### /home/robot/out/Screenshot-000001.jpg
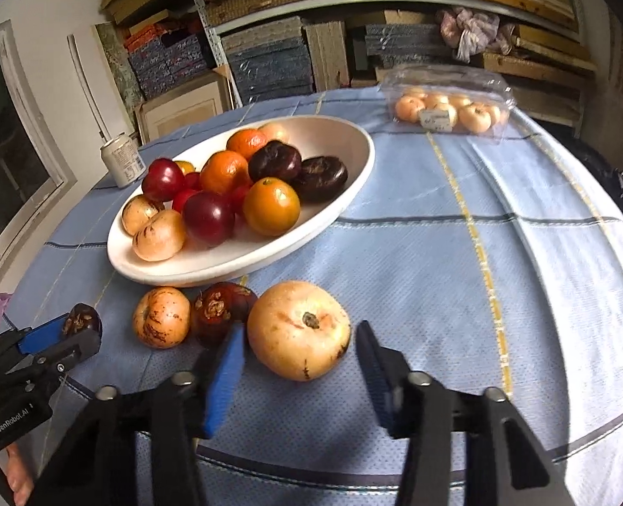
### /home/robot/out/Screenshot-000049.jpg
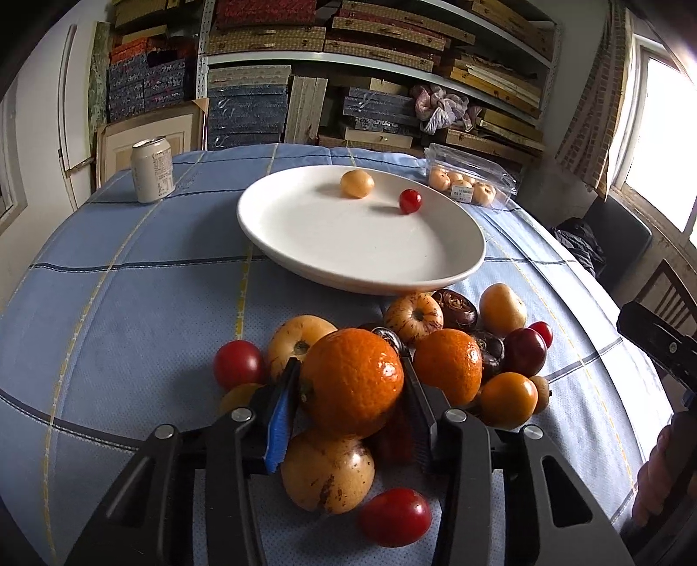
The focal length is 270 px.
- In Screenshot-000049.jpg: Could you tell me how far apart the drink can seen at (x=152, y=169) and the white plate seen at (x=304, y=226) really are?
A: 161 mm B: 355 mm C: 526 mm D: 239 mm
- D
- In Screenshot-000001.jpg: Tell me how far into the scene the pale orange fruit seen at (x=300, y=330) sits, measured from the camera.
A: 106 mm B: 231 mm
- A
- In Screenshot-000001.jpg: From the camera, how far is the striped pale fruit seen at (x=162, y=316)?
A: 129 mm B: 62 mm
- A
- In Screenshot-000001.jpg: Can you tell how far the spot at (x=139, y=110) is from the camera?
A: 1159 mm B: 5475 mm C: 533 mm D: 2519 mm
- A
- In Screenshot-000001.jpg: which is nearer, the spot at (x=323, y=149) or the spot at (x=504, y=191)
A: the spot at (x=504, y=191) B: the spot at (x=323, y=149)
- A
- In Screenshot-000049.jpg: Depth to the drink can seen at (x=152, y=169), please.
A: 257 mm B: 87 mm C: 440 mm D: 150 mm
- A
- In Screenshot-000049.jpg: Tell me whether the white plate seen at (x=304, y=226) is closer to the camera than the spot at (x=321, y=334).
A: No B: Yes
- A
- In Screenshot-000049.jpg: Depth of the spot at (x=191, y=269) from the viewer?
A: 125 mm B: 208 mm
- B
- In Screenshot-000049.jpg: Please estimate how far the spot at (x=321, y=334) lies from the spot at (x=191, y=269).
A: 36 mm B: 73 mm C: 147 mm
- C
